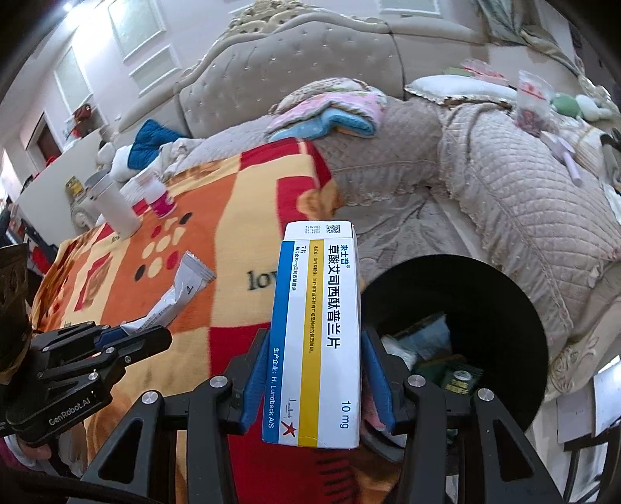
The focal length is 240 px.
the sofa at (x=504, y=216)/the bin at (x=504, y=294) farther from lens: The sofa
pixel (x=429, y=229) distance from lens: 883 mm
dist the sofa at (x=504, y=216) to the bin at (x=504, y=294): 564 mm
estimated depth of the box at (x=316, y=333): 109 mm
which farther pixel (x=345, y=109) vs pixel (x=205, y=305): Pixel (x=345, y=109)
